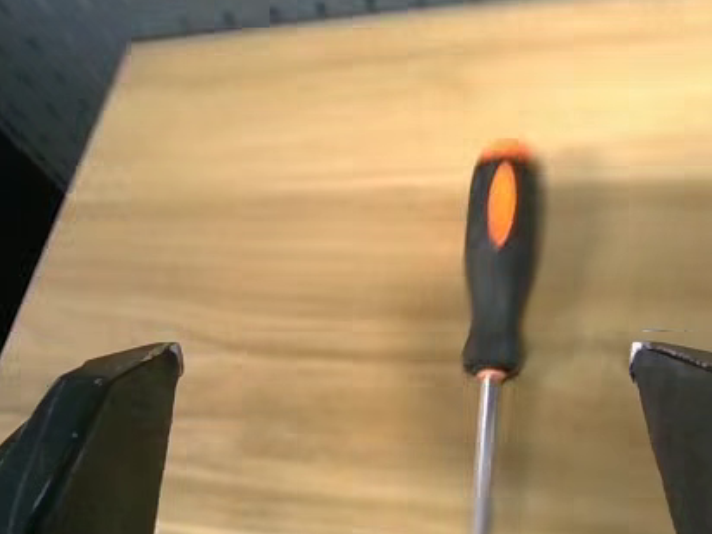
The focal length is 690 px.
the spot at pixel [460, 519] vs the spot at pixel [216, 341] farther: the spot at pixel [216, 341]
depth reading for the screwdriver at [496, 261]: 22 cm
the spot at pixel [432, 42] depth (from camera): 33 cm
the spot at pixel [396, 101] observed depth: 32 cm
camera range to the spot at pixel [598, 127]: 27 cm
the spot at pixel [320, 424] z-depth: 24 cm
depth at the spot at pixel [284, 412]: 25 cm
